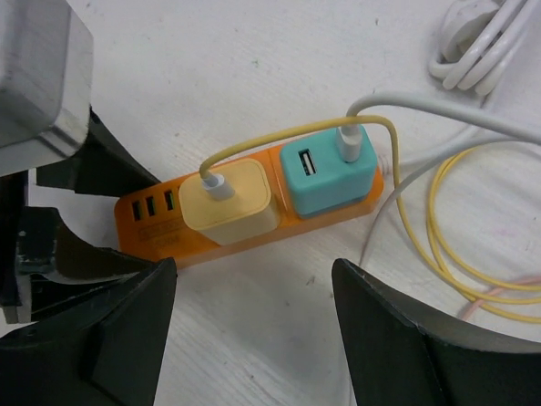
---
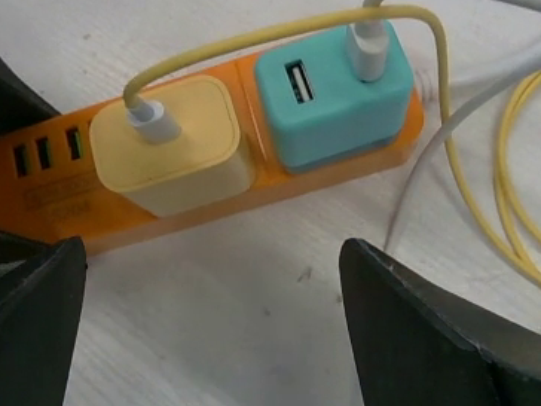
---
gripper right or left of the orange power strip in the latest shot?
right
